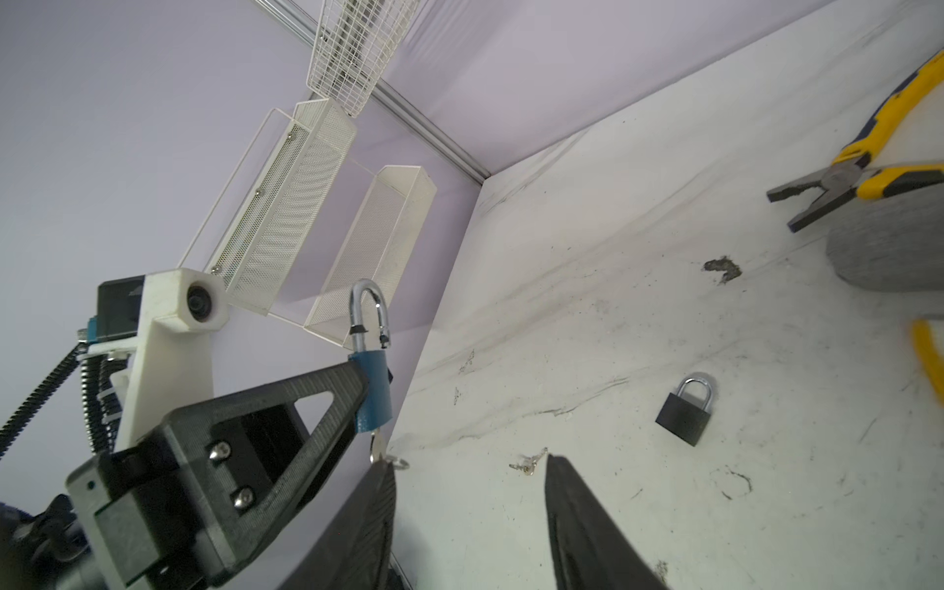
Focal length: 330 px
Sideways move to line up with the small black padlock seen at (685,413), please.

Estimate: 18.4 centimetres right.

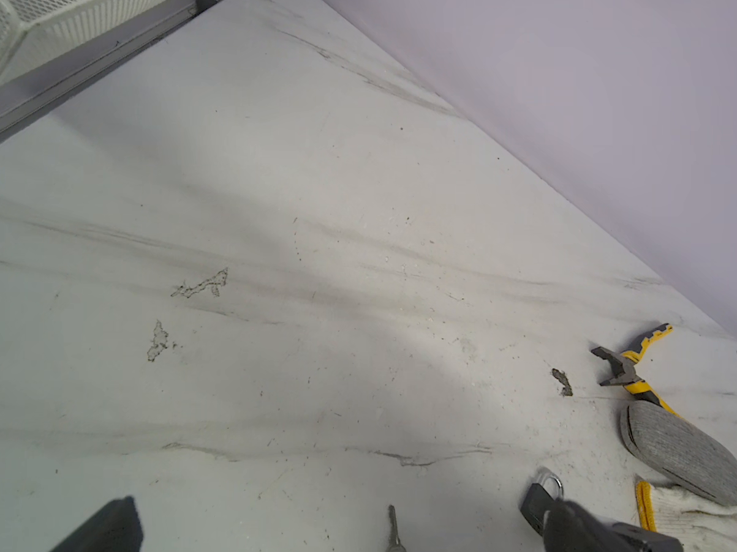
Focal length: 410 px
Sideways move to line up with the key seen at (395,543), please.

Estimate: 3.8 centimetres right.

